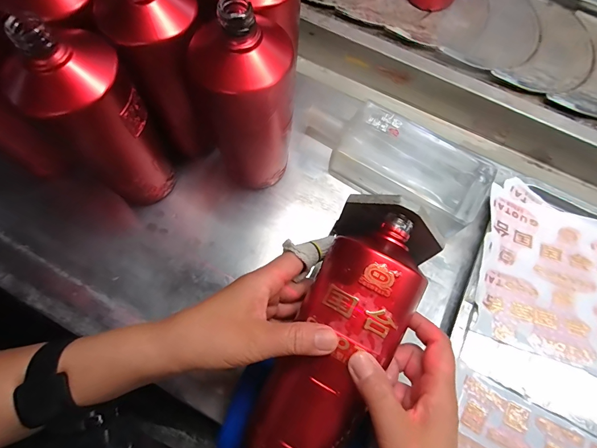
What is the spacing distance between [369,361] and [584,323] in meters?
0.310

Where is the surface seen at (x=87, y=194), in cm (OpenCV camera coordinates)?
(-26.2, -3.6, 42.0)

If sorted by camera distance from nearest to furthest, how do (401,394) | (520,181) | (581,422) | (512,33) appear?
(401,394) < (581,422) < (520,181) < (512,33)

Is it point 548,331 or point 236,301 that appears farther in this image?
point 548,331

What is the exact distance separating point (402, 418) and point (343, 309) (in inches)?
3.09

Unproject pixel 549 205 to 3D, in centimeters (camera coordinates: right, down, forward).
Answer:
(31.1, -2.3, 42.5)

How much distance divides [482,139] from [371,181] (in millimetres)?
217

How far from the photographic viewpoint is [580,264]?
1.335 feet

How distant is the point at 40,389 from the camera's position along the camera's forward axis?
23.7 cm

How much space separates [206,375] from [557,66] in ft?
1.955

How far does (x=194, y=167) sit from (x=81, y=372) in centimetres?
27.0

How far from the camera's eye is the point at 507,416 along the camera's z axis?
35.5 centimetres

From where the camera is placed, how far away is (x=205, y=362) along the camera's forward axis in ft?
0.762

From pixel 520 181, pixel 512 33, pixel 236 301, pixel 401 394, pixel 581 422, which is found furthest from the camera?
pixel 512 33

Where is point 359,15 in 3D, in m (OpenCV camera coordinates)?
(0.088, -0.302, 0.486)

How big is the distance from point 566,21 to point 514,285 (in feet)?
1.349

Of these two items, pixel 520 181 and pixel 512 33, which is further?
pixel 512 33

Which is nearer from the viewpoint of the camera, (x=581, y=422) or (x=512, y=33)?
(x=581, y=422)

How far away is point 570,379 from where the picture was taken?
1.212 feet

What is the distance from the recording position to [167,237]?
15.82 inches

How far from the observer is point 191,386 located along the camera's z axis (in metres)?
0.343

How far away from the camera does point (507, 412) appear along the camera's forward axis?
356mm

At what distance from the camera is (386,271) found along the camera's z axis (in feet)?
0.821
